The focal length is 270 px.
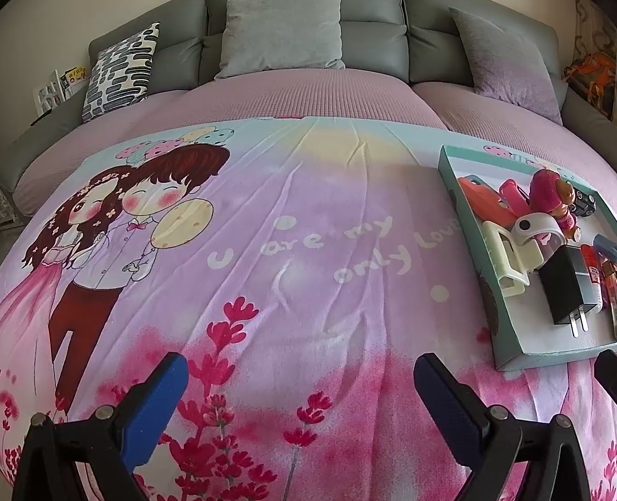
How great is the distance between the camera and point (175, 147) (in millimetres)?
342

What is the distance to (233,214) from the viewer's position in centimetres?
23.6

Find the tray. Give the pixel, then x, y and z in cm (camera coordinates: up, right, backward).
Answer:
(508, 353), at (-5.7, 11.9, -11.9)

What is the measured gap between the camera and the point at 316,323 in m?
0.16

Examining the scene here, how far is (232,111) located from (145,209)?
0.31 meters

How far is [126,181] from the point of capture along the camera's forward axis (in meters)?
0.29

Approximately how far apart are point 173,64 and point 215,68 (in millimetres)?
192

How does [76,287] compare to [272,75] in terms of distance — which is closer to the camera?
[76,287]

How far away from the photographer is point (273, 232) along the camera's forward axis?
21.7cm

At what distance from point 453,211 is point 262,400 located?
0.735 ft

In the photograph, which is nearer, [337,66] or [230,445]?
[230,445]

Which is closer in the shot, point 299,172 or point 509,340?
point 509,340

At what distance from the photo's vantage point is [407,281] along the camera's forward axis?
0.18m

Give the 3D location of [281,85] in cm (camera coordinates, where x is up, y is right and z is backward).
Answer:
(38.9, -5.9, -54.8)

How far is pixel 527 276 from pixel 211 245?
0.807 feet

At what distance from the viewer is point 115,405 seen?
120mm

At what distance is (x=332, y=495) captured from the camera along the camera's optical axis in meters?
0.09

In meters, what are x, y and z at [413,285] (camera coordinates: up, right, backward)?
(-0.023, 0.073, -0.178)
